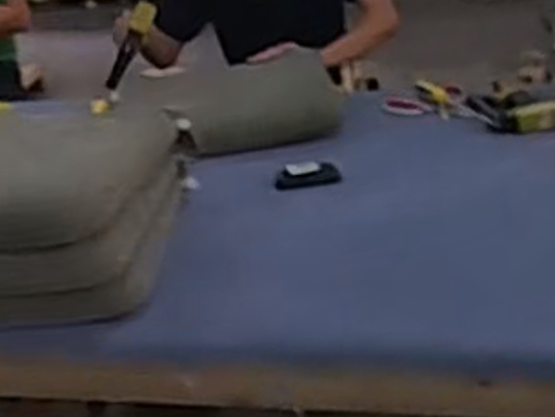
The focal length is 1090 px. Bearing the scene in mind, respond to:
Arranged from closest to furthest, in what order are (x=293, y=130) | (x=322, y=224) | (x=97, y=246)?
(x=97, y=246) → (x=322, y=224) → (x=293, y=130)

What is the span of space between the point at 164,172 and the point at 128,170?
0.552ft

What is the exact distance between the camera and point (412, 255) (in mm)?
1641

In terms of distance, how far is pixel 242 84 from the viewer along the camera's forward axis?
2.153 m

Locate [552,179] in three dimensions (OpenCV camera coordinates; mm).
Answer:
(442, -48, 1793)

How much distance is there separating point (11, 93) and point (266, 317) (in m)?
1.332

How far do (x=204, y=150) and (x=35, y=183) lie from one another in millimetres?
536

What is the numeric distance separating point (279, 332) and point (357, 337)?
0.108 metres

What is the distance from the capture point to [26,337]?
61.15 inches

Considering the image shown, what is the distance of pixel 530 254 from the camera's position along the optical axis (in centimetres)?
160.0

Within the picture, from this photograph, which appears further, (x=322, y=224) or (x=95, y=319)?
(x=322, y=224)

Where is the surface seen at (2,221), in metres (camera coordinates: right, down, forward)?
(-0.376, 0.018, 1.465)

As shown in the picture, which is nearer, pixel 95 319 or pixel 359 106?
pixel 95 319

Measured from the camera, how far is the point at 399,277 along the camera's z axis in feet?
5.226

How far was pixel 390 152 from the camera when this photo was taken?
1.921 m

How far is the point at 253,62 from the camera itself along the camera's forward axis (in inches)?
88.49

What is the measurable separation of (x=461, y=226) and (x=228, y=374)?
0.441m

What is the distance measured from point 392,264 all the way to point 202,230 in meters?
0.313

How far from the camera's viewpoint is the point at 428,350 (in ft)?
4.798

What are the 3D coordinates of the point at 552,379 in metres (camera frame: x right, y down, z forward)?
(0.341, 0.213, 1.397)

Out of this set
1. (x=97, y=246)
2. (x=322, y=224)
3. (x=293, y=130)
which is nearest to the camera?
(x=97, y=246)

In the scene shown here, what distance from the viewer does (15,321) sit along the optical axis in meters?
1.545
